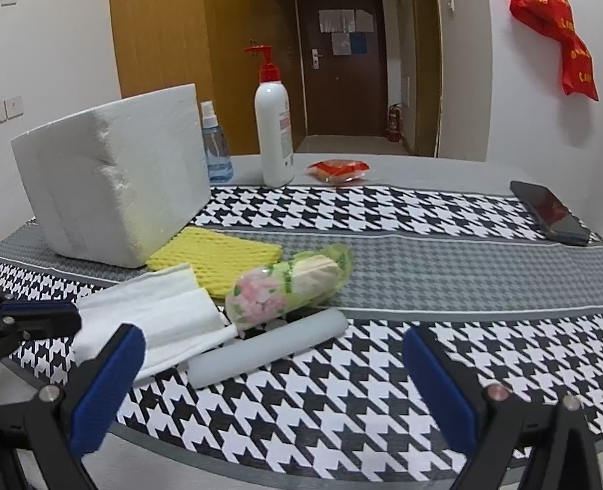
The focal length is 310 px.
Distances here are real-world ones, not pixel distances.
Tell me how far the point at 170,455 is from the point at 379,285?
7.64 inches

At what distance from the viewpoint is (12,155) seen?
770mm

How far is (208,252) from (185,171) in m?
0.124

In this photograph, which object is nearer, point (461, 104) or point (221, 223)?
point (221, 223)

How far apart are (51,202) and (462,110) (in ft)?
5.776

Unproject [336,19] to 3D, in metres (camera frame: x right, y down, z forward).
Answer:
(0.482, -2.678, 2.960)

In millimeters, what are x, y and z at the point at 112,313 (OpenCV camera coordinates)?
(-149, 56, 208)

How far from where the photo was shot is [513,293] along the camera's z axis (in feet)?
0.718

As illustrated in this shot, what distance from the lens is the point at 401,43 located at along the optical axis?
9.216ft

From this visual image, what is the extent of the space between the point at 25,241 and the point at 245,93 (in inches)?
65.42

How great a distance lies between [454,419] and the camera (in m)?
0.069

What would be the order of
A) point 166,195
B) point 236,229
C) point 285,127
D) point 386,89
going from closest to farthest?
1. point 166,195
2. point 236,229
3. point 285,127
4. point 386,89

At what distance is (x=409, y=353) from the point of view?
0.342ft

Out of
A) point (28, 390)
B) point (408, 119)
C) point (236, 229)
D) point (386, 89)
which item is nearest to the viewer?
point (28, 390)

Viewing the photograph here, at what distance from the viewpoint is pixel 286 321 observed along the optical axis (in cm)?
21.7

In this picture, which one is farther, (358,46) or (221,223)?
(358,46)

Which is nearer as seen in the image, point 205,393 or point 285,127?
point 205,393

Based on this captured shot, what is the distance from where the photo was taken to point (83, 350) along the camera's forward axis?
172 millimetres

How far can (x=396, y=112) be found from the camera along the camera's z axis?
334.5 centimetres

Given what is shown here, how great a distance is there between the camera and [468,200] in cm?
37.1

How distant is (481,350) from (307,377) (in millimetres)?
121

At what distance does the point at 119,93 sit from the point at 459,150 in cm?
192.4

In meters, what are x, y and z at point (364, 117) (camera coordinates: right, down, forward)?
(0.811, -1.581, 3.591)
